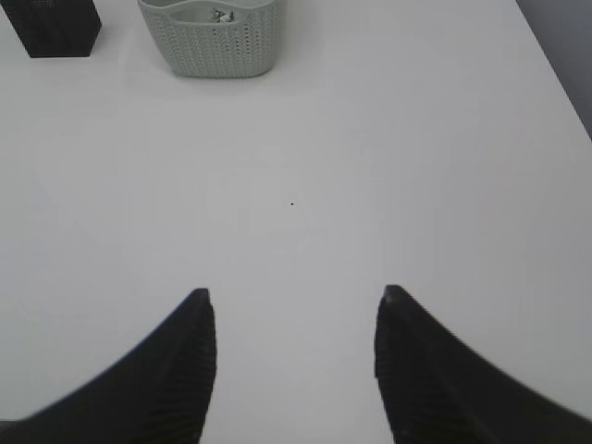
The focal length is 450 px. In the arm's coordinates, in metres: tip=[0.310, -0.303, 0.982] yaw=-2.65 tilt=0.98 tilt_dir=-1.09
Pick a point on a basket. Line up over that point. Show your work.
Basket: at (225, 39)
Spot straight below the gripper: (286, 413)
Error right in the image ≈ -0.060 m
Error up in the image ≈ 0.351 m
Image right, in the arm's axes = (cos(yaw), sin(yaw)) = (cos(-2.65), sin(-2.65)) = (-0.882, -0.472)
Image up, in the arm's axes = (-sin(yaw), cos(yaw)) = (0.472, -0.882)
Move = error right * image right + error up * image up = -0.060 * (-0.882, -0.472) + 0.351 * (0.472, -0.882) = (0.219, -0.281) m
Goal = tip + move = (0.310, -0.303) + (0.219, -0.281) = (0.529, -0.584) m
Length of the move = sqrt(0.219^2 + (-0.281)^2) = 0.356 m
Lined up to begin with (within 0.02 m)? 0.356 >= 0.02, so no
